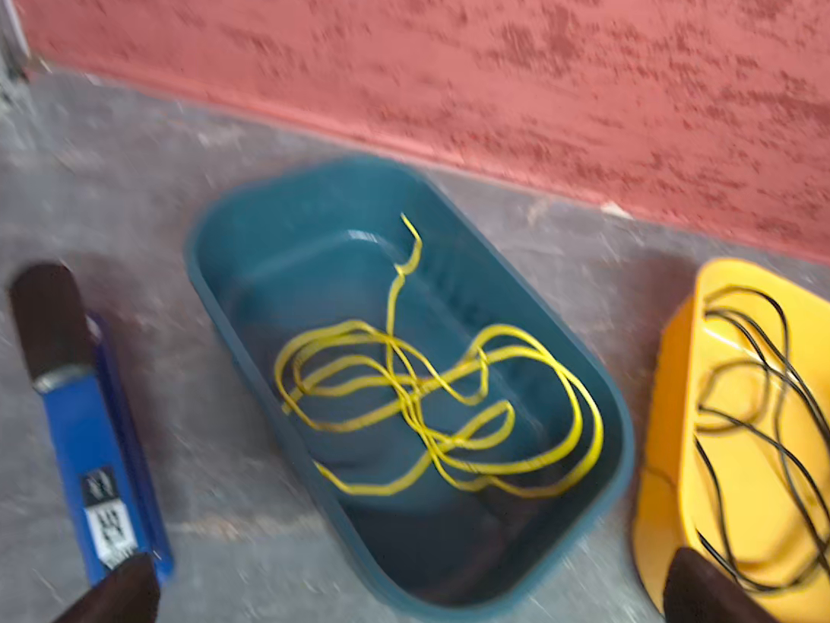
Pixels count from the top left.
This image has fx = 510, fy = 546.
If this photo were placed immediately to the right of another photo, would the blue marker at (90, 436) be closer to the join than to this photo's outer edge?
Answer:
yes
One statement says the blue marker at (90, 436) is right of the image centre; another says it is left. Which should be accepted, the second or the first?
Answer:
the second
